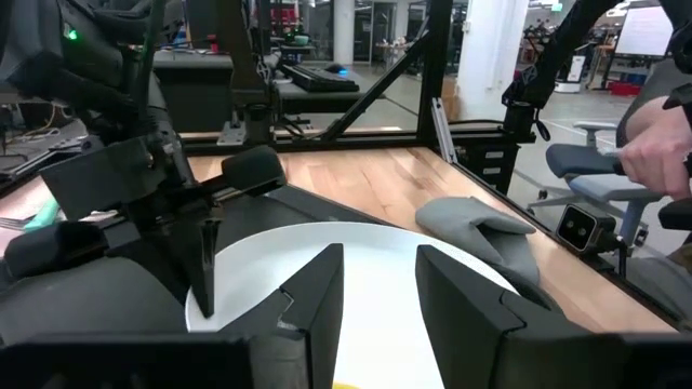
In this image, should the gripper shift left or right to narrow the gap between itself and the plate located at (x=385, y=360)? right
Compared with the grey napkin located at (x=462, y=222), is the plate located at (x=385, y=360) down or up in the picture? down
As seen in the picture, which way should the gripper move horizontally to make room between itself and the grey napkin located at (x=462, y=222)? left
